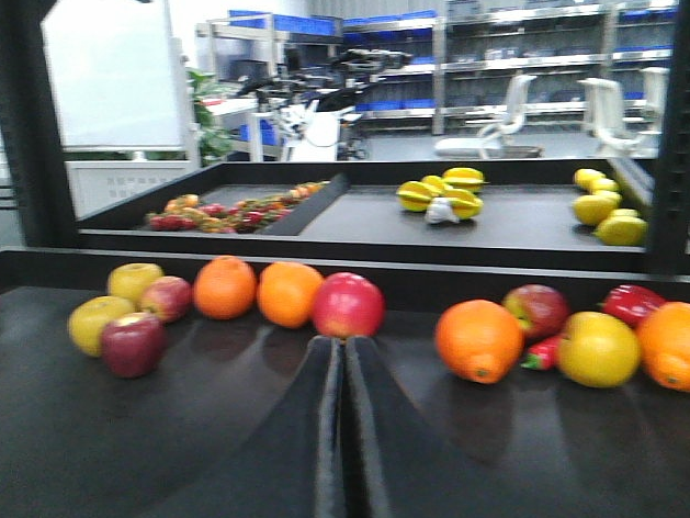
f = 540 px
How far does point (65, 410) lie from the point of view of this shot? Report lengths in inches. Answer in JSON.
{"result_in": 24.5}
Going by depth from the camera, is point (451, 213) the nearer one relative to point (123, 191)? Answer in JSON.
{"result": true}
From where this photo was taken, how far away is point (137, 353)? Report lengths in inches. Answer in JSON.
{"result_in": 26.1}
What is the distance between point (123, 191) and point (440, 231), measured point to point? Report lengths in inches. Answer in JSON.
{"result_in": 43.1}
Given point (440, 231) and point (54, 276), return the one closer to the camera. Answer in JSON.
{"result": "point (54, 276)"}
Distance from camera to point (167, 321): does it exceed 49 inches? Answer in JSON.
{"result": false}
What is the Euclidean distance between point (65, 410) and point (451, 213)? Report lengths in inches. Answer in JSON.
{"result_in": 33.0}
